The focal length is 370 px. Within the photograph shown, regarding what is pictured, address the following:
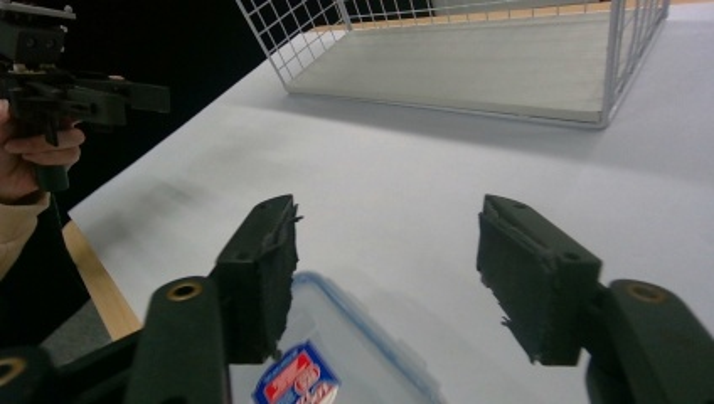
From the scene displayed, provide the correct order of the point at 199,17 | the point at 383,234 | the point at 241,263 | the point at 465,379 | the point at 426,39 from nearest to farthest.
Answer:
the point at 241,263 → the point at 465,379 → the point at 383,234 → the point at 426,39 → the point at 199,17

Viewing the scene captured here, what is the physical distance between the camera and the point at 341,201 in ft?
1.064

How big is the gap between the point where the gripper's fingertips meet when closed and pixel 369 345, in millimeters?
91

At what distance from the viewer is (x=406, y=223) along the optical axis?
279mm

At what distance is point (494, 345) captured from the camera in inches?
7.73

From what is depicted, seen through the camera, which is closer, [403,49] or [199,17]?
[403,49]

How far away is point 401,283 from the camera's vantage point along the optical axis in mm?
244

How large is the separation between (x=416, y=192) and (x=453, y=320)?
113mm

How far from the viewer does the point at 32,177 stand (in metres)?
0.375

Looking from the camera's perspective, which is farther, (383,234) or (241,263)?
(383,234)

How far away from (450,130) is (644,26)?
0.575ft

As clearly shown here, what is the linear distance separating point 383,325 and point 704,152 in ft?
0.749

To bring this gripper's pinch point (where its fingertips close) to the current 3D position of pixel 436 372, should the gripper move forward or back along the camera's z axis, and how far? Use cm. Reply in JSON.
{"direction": "forward", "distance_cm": 8.6}

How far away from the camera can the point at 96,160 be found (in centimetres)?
111.1

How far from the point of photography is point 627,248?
205mm

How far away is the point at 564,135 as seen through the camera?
0.279m

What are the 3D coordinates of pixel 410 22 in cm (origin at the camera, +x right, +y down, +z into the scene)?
(7.4, -24.7, 50.3)

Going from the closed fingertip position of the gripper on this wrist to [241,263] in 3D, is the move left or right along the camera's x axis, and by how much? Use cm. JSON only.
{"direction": "left", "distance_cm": 2.9}

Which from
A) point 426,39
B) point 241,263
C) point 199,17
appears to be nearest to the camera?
point 241,263

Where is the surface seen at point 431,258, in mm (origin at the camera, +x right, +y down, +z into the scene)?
(51, 39, 249)

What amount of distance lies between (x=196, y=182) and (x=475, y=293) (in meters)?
0.360

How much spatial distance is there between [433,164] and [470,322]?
5.68 inches

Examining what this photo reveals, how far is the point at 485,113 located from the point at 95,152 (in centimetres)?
119.5

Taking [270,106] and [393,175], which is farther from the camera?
[270,106]

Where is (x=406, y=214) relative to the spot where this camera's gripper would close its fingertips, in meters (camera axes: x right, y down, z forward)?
(0.030, 0.004, 0.172)

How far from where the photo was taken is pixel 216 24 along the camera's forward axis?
1.192m

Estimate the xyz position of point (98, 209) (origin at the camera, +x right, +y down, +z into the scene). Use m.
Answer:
(-0.352, 0.011, 0.496)
